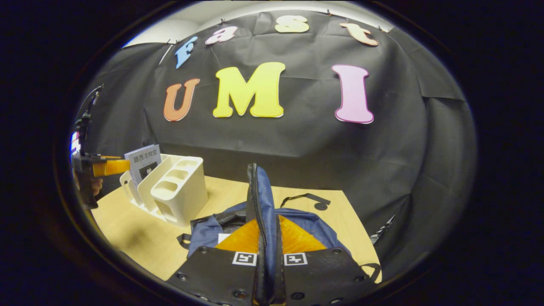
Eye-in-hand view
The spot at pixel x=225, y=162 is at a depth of 67.2 cm.
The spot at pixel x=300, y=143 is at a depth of 55.1 cm.
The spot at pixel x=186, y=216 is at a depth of 34.3 cm.
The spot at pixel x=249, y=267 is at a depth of 5.4 cm.
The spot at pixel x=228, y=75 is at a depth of 54.0 cm.
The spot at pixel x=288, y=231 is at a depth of 10.5 cm.
